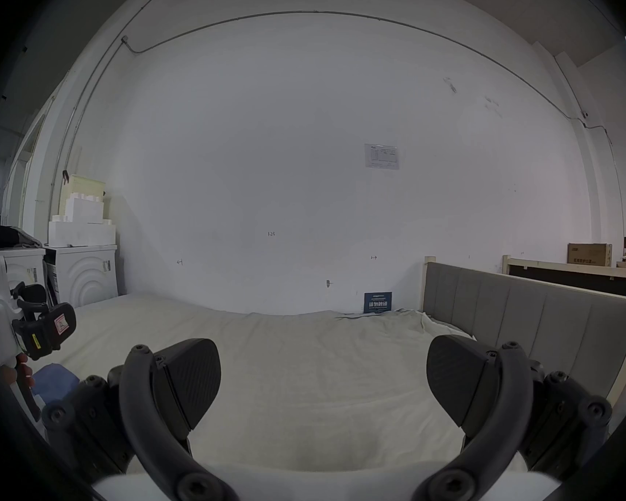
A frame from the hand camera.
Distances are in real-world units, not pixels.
d(point [206, 324], point [402, 142]):
155.3 cm
sensor-to-point [329, 129] distance:
115.4 cm
point [308, 378] distance to camera:
55.7 cm
point [206, 324] distance to camera:
89.0 cm
camera range to point [402, 142]:
115.4 cm
point [391, 368] camera distance:
57.7 cm
Distance (point [231, 107], point [329, 129]):
71.1 cm
